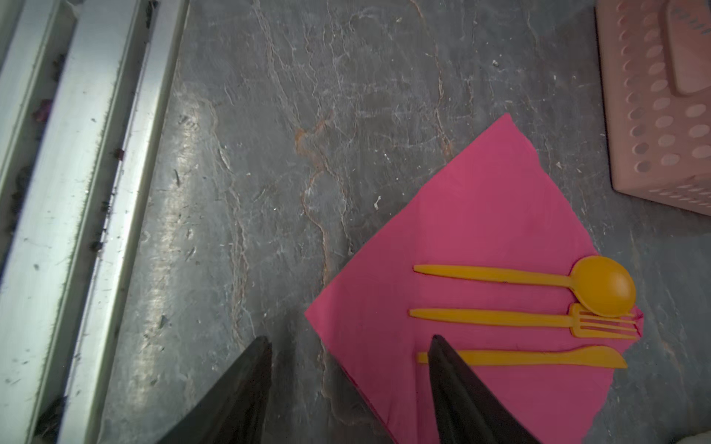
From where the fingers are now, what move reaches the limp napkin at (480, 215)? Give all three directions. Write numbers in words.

Right four inches, up zero inches, forward four inches

